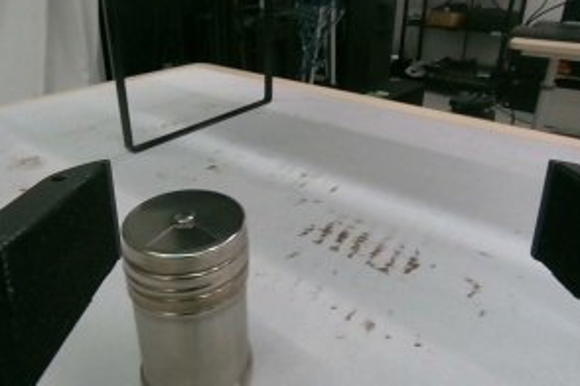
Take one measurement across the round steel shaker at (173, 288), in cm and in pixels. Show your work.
Actual span ≈ 3.7 cm
Endpoints: (130, 290), (244, 286)
Apparent span = √((244 - 130)² + (290 - 286)²) = 114 px
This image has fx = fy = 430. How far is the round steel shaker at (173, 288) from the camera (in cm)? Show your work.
Depth = focal length × actual span / apparent span = 430 × 3.7 / 114 = 14.0 cm
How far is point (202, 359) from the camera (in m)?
0.14
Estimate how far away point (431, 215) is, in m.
0.30
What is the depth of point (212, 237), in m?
0.13
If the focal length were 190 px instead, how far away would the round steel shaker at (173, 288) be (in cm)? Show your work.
Depth = focal length × actual span / apparent span = 190 × 3.7 / 114 = 6.2 cm
